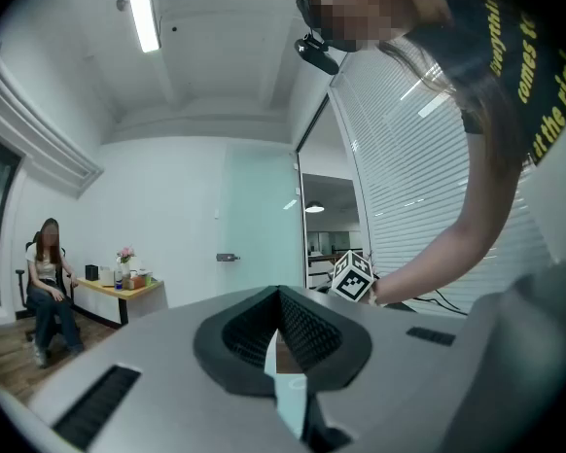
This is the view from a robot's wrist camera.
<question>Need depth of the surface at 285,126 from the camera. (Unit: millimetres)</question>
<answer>1977 millimetres.</answer>
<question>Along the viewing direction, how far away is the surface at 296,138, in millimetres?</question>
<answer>1670 millimetres.</answer>
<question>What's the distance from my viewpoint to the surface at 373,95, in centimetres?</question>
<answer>56.3 centimetres.</answer>
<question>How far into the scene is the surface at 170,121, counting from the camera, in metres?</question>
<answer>1.551 metres.</answer>
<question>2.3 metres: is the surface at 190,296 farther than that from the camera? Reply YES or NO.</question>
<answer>NO.</answer>
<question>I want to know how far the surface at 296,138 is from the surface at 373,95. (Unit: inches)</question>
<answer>48.2 inches.</answer>
